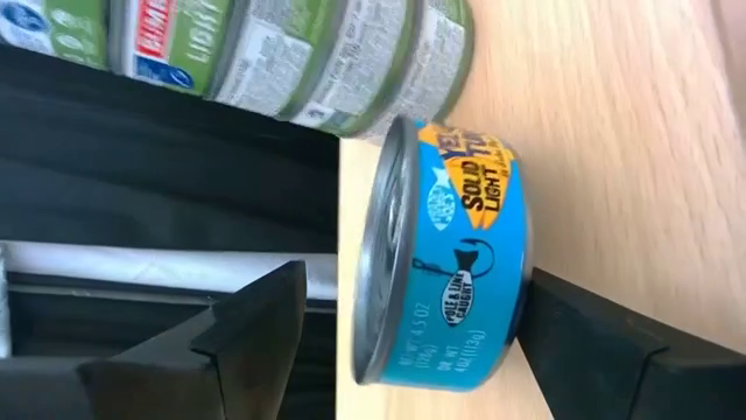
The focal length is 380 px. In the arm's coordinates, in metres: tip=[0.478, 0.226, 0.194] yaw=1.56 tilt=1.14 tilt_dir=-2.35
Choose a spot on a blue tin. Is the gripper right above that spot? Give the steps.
Blue tin: pixel (449, 250)
Spot straight below the gripper: (410, 279)
Gap right in the image ≈ 0.024 m
Gap up in the image ≈ 0.003 m
Image right, in the arm's axes = (cos(yaw), sin(yaw)) = (cos(1.56), sin(1.56)) = (0.011, 1.000)
Image up, in the arm's axes = (-sin(yaw), cos(yaw)) = (-1.000, 0.011)
Move = gap right * image right + gap up * image up = 0.024 * (0.011, 1.000) + 0.003 * (-1.000, 0.011) = (-0.003, 0.024) m
Target = tip + move = (0.478, 0.226) + (-0.003, 0.024) = (0.475, 0.250) m
Length of the move = sqrt((-0.003)^2 + 0.024^2) = 0.024 m
Lined up (within 0.02 m)? 0.024 >= 0.02, so no
